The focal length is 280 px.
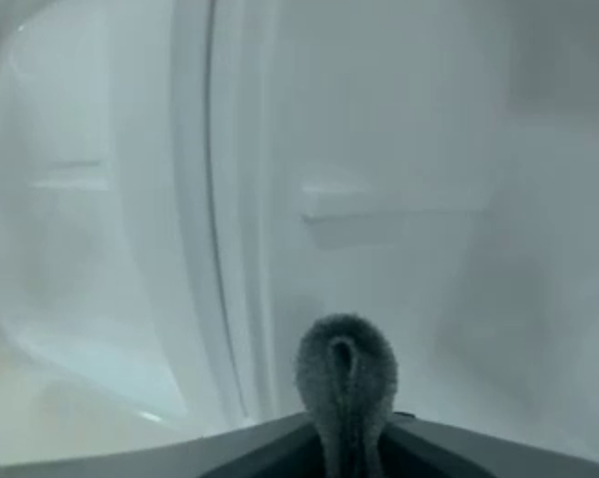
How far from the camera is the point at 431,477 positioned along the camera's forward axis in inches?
2.15

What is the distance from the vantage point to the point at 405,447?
66mm

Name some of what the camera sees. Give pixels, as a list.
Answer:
- grey cloth [347,422]

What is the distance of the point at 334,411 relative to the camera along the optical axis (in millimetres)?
85

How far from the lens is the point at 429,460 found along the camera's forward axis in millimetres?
57

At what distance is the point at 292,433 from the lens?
77mm

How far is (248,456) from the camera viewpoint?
0.07 metres

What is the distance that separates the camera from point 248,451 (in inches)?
2.65

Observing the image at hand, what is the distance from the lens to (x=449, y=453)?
57mm
